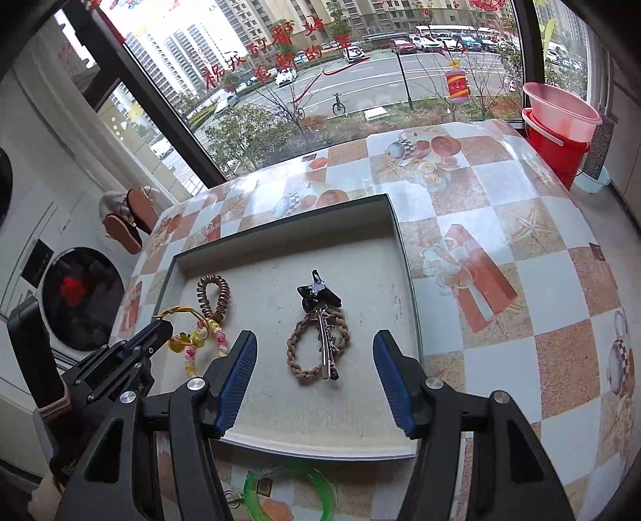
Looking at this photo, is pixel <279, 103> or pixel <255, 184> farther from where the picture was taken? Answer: pixel <279, 103>
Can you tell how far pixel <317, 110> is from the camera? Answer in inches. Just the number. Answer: 36.1
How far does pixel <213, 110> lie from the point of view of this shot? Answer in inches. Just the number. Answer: 35.2
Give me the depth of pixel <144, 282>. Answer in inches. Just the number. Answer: 15.0
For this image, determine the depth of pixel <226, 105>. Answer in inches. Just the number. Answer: 34.6
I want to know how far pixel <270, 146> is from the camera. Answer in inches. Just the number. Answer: 43.2
